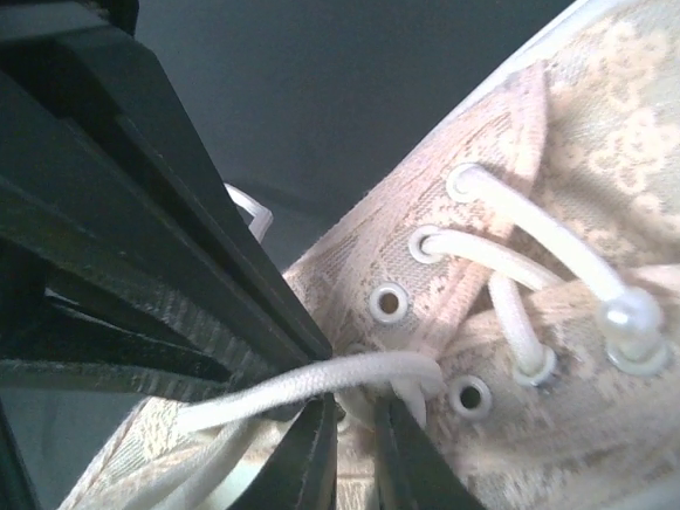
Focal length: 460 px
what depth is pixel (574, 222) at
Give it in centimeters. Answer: about 9.9 cm
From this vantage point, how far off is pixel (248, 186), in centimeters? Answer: about 20.8 cm
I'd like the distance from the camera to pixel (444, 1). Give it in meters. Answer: about 0.173 m
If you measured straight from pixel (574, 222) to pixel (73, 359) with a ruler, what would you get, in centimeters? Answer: about 10.9 cm
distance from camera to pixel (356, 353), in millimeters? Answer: about 101 mm
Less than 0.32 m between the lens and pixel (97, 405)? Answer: yep
